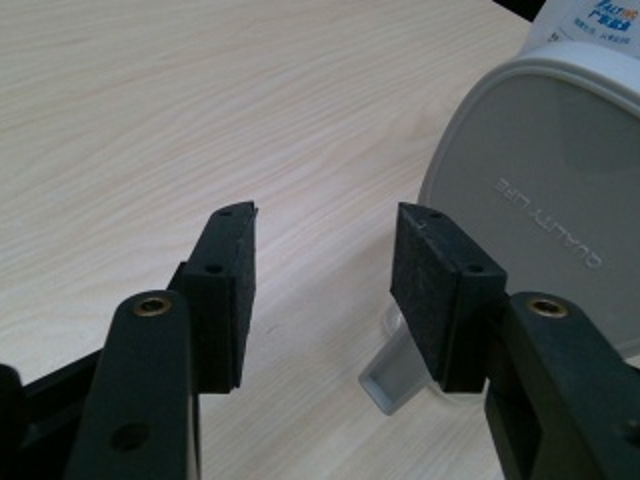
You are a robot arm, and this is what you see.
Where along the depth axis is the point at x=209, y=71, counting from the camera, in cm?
36.1 cm.
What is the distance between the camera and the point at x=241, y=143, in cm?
31.7 cm.
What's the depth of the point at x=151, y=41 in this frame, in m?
0.371 m.
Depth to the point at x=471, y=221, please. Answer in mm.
133 mm.
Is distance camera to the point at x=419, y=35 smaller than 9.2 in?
No.
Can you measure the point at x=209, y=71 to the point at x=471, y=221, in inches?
11.8 in.
